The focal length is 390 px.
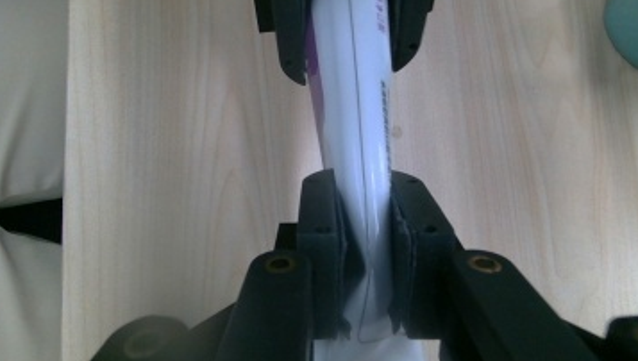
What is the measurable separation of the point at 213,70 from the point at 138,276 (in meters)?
0.10

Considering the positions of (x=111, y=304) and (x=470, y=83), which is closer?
(x=111, y=304)

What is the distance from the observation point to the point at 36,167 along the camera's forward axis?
0.26m

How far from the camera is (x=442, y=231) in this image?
0.08 meters

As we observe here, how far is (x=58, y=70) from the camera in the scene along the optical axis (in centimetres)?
25.0

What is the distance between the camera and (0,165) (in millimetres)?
256

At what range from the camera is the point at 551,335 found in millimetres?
54

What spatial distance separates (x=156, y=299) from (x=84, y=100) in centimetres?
9.2

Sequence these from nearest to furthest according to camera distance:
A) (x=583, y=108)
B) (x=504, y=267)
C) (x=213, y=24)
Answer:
1. (x=504, y=267)
2. (x=213, y=24)
3. (x=583, y=108)

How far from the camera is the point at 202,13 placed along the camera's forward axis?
18.5 centimetres

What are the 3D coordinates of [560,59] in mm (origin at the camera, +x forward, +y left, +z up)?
(214, -135, 67)

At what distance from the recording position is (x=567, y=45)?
0.708 ft

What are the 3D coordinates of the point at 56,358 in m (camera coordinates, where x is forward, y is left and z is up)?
(0.236, 0.160, -0.108)

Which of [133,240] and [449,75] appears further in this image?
[449,75]

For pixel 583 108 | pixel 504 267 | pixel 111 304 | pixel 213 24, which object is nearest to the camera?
pixel 504 267

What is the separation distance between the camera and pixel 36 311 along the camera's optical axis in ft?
0.79

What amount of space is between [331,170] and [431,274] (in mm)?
32

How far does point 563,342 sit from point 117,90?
0.18 m

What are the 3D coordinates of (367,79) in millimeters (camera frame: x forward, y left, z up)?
(87, -11, 23)

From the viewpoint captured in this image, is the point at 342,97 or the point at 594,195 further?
the point at 594,195

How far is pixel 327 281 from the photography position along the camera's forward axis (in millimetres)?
78

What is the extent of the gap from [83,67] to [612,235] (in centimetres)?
27.6

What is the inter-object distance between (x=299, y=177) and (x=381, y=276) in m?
0.10
